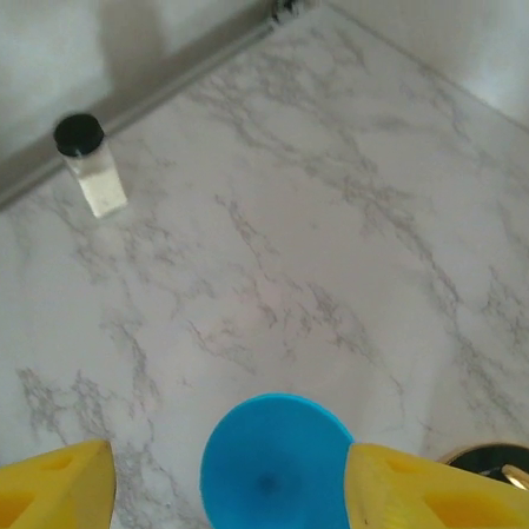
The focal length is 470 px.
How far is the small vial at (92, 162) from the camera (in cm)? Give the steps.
Actual size ≈ 3.9 cm
Endpoints: (73, 172), (111, 153)
Size in pixels = sqrt((111 - 73)^2 + (172 - 153)^2) = 42 px
Depth = focal length * actual size / size in pixels = 470 * 3.9 / 42 = 43.6 cm
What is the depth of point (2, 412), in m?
0.409
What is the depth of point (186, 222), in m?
0.491
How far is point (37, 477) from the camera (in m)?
0.074
